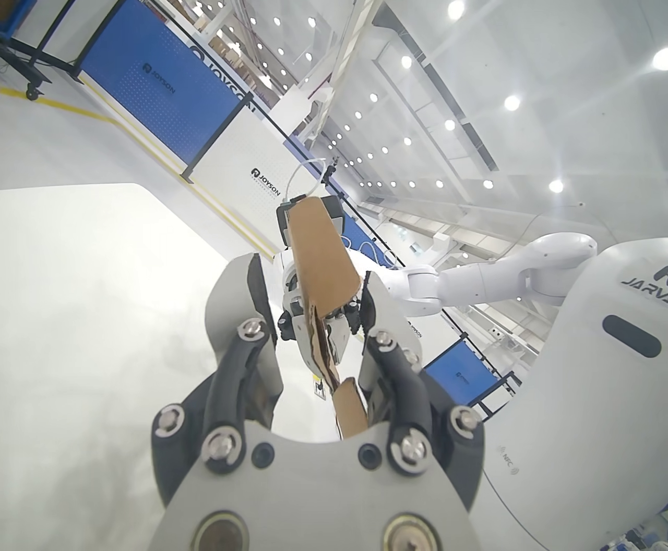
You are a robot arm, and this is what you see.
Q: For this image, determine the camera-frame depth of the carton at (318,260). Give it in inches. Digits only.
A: 4.9
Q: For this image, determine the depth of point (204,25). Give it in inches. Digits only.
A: 181.3
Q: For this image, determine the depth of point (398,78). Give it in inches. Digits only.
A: 187.4
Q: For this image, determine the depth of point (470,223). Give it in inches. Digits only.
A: 245.0
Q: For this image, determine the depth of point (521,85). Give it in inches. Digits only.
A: 127.1
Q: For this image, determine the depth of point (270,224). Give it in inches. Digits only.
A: 118.0
